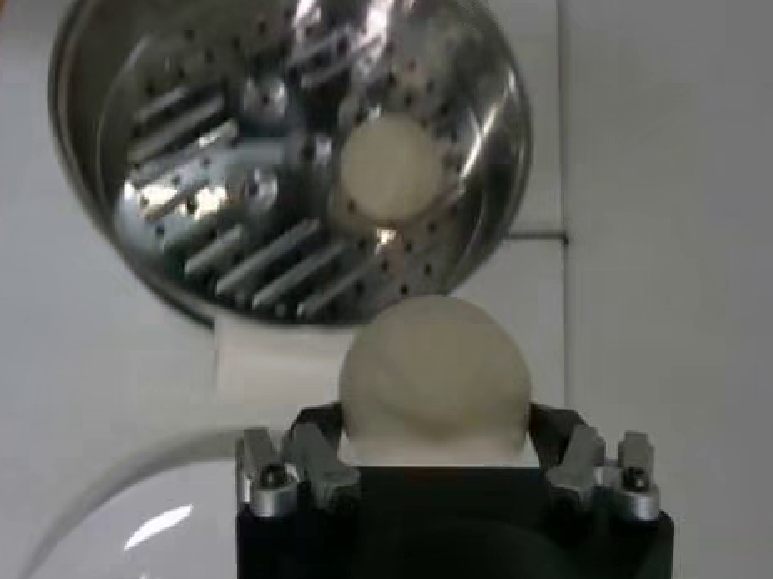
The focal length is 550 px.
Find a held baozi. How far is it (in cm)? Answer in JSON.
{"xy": [434, 369], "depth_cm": 21.7}
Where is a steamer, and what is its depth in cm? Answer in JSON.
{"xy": [289, 146], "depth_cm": 41.2}
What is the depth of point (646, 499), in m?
0.15
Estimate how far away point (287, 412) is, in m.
0.50
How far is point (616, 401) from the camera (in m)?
0.58
